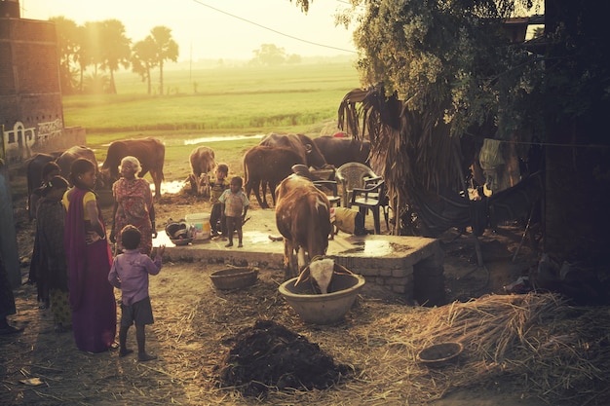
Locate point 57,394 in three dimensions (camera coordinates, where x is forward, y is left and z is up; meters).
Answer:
(6.48, 2.30, -1.78)

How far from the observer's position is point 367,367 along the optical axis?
268 inches

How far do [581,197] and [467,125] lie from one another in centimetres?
164

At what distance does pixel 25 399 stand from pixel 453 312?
4.31 meters

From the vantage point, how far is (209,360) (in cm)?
723

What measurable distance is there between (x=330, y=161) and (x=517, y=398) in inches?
654

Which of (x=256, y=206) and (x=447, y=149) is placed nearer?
(x=447, y=149)

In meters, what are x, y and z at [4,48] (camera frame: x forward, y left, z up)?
(25.88, 11.12, 5.73)

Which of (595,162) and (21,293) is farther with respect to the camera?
(21,293)

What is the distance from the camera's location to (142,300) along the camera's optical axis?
704 cm

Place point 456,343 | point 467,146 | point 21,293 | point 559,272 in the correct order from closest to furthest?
point 456,343 → point 559,272 → point 21,293 → point 467,146

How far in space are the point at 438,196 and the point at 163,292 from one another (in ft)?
15.7

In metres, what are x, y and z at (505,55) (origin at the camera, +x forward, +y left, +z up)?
(8.46, -2.42, 1.79)

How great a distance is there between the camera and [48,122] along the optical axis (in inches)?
1080

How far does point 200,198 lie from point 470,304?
37.4 ft

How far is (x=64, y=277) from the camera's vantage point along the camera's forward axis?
8172mm

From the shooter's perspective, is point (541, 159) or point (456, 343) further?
point (541, 159)

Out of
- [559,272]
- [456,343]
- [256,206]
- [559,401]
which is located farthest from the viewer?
[256,206]

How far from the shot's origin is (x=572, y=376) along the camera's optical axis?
5.93 m

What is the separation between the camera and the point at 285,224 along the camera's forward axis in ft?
30.9

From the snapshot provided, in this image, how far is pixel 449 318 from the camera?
7.31m

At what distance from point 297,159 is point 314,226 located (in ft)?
27.0

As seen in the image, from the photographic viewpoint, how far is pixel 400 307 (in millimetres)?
8688
